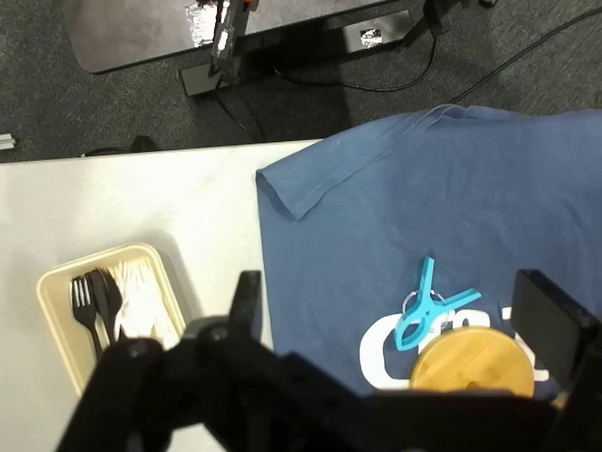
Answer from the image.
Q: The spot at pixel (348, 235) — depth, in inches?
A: Roughly 23.5 in.
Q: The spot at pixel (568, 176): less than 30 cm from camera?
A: No.
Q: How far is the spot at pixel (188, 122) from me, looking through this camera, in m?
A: Roughly 1.295 m.
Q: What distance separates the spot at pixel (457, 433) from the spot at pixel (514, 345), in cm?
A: Roughly 59.6 cm.
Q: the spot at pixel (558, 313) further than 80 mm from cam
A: Yes.
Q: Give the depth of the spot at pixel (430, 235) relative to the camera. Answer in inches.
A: Roughly 23.7 in.
